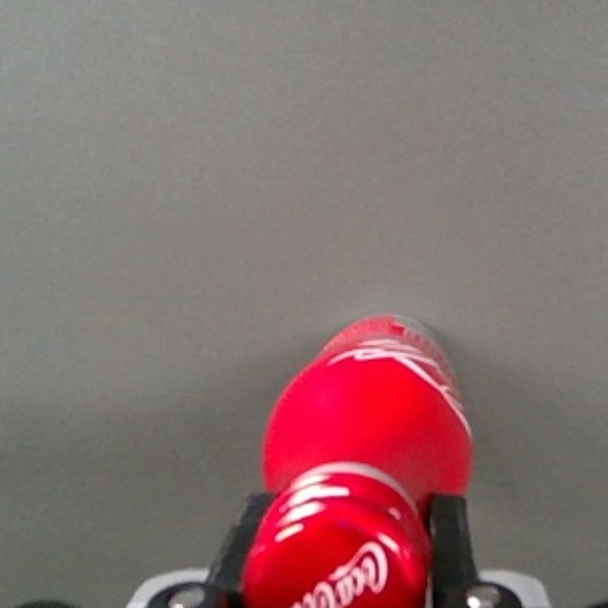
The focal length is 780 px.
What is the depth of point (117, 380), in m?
0.301
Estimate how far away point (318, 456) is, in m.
0.160
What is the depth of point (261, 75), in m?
0.297
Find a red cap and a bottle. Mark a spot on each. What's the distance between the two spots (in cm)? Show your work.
Red cap: at (336, 566), depth: about 12.0 cm
Bottle: at (368, 440), depth: about 16.4 cm
Difference in the image plane: about 1.1 cm
Depth difference = 16.4 - 12.0 = 4.4 cm
Total distance = sqrt(difference in the image plane^2 + depth difference^2) = sqrt(1.1^2 + 4.4^2) = 4.5 cm
